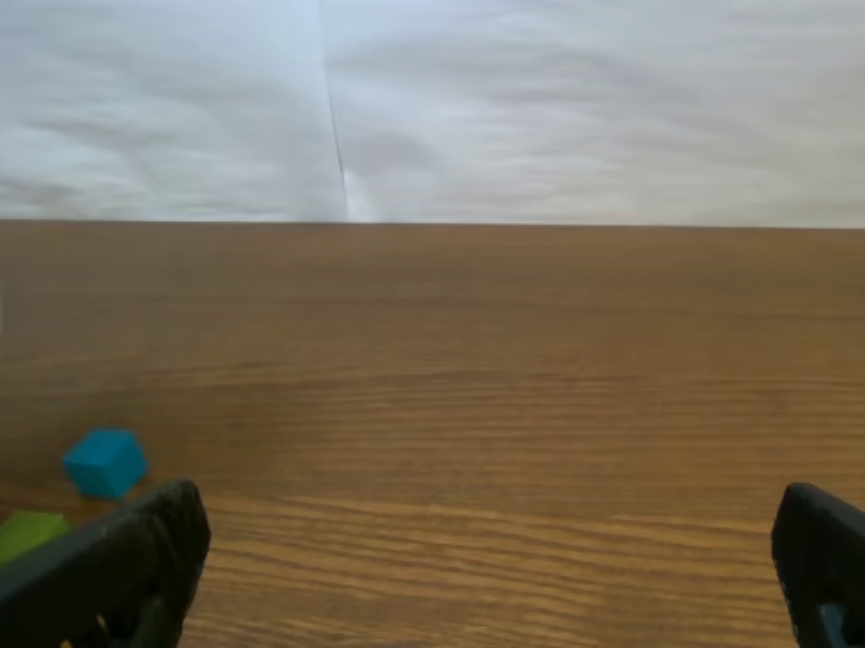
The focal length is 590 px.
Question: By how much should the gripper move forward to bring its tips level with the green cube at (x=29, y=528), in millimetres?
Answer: 124 mm or so.

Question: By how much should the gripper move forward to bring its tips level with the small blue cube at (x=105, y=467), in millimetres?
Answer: 168 mm or so.

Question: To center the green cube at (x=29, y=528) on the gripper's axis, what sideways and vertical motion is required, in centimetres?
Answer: In the end effector's frame, pointing the fingers straight at the green cube at (x=29, y=528) calls for a shift of 22.1 cm to the left and 14.3 cm down.

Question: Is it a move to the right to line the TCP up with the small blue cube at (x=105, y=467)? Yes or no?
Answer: no

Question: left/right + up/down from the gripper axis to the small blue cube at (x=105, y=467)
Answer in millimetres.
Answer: It's 211 mm to the left and 143 mm down.

